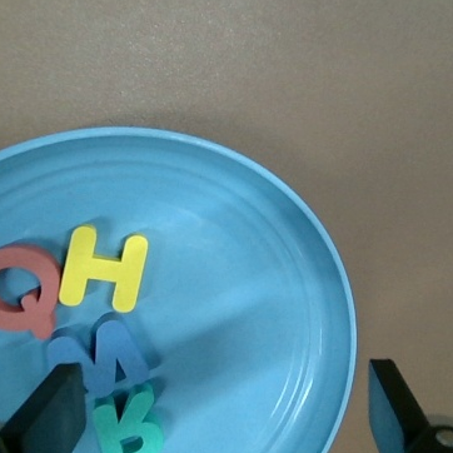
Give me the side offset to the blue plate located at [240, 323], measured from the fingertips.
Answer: 0.3 cm to the right
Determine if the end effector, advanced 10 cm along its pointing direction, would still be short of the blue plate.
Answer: no
